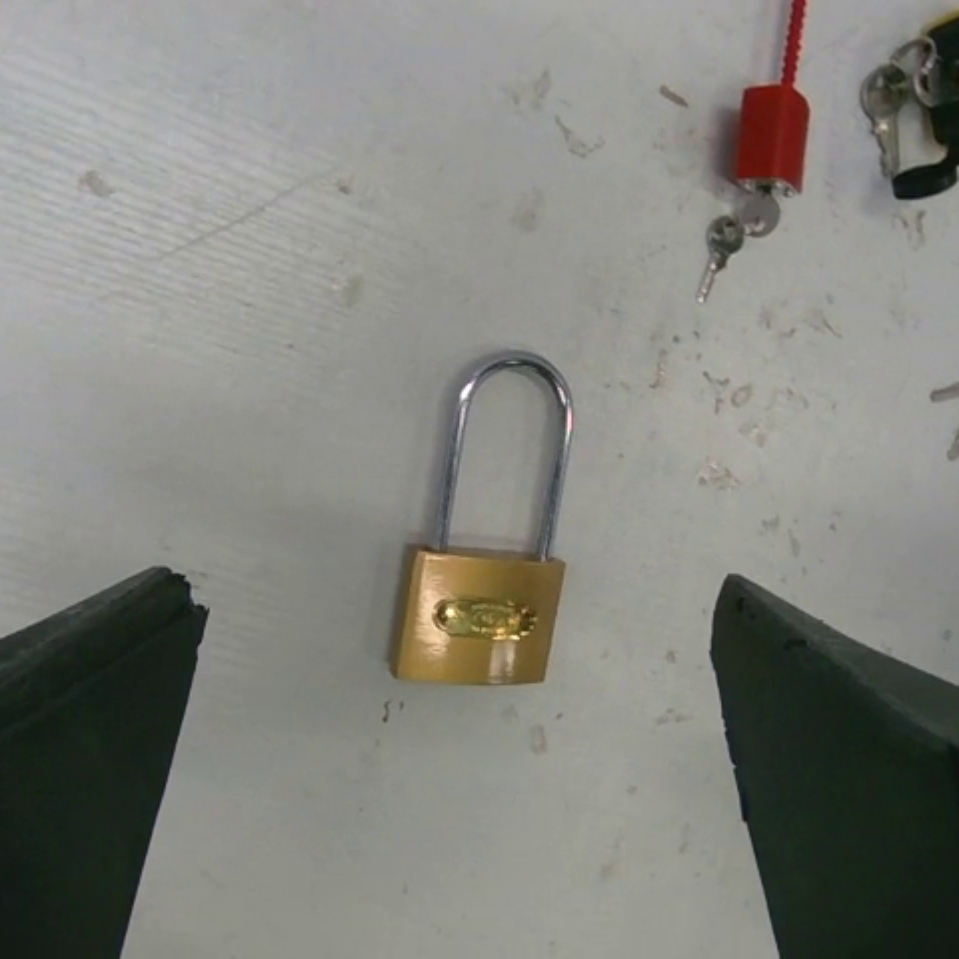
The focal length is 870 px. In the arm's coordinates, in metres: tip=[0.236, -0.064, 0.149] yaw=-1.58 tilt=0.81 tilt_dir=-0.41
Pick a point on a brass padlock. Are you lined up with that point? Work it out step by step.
Brass padlock: at (478, 614)
Going straight down, the gripper lands at: (298, 477)
Gap right in the image ~ 0.057 m
Gap up in the image ~ -0.047 m
Image right, in the arm's axes = (cos(yaw), sin(yaw)) = (cos(-1.58), sin(-1.58)) = (-0.009, -1.000)
Image up, in the arm's axes = (-sin(yaw), cos(yaw)) = (1.000, -0.009)
Move = gap right * image right + gap up * image up = 0.057 * (-0.009, -1.000) + (-0.047) * (1.000, -0.009) = (-0.048, -0.057) m
Goal = tip + move = (0.236, -0.064) + (-0.048, -0.057) = (0.188, -0.121) m
Distance to move = sqrt((-0.048)**2 + (-0.057)**2) = 0.075 m
Lined up (within 0.02 m)? 0.075 >= 0.02, so no
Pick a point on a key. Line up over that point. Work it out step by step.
Key: at (884, 94)
Going straight down, the gripper lands at: (298, 477)
Gap right in the image ~ 0.227 m
Gap up in the image ~ 0.140 m
Image right, in the arm's axes = (cos(yaw), sin(yaw)) = (cos(-1.58), sin(-1.58)) = (-0.009, -1.000)
Image up, in the arm's axes = (-sin(yaw), cos(yaw)) = (1.000, -0.009)
Move = gap right * image right + gap up * image up = 0.227 * (-0.009, -1.000) + 0.140 * (1.000, -0.009) = (0.138, -0.228) m
Goal = tip + move = (0.236, -0.064) + (0.138, -0.228) = (0.374, -0.292) m
Distance to move = sqrt(0.138**2 + (-0.228)**2) = 0.267 m
Lined up already (within 0.02 m)? 0.267 >= 0.02, so no
